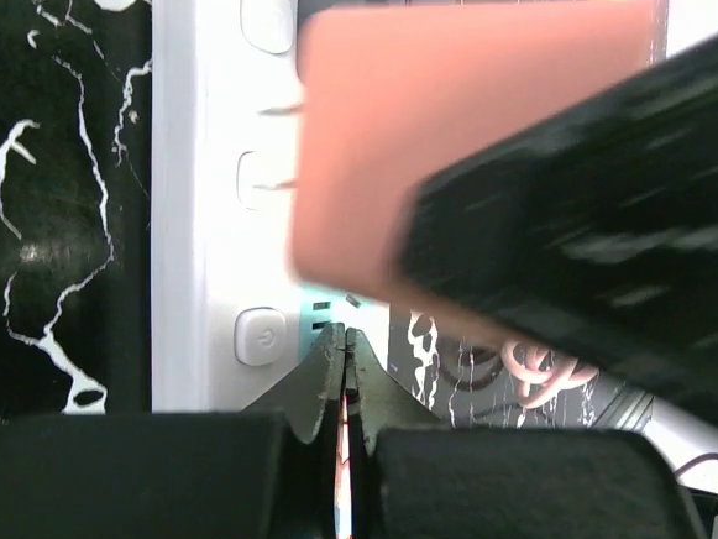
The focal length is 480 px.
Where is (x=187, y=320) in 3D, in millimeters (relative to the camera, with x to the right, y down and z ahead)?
(-44, 13, 123)

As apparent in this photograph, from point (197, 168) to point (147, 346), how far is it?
2.21 inches

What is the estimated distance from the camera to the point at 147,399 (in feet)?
0.458

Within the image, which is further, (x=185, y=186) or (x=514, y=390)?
(x=514, y=390)

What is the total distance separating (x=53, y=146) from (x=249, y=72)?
5.2 centimetres

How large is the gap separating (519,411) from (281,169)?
29.3 cm

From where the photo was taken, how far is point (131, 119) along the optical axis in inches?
5.16

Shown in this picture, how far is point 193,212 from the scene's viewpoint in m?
0.119

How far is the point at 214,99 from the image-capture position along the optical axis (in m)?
0.117

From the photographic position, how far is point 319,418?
3.16 inches

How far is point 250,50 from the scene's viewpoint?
12.1 centimetres

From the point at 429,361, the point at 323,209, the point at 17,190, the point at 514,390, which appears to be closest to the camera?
the point at 323,209

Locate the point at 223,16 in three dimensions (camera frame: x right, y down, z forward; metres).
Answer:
(-0.033, -0.061, 0.117)

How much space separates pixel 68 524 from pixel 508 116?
5.3cm

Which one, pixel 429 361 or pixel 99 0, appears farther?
pixel 429 361

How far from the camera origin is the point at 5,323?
0.112 meters

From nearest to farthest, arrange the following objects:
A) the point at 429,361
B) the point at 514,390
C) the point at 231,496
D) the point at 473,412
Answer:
the point at 231,496, the point at 429,361, the point at 473,412, the point at 514,390

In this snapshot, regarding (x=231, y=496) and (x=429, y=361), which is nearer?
(x=231, y=496)

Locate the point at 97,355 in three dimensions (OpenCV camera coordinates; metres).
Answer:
(-0.071, 0.023, 0.128)

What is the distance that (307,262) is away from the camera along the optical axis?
6.4 cm

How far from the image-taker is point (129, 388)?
0.443ft

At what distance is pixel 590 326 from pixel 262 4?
0.380 feet

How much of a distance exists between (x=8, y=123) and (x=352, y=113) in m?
0.095
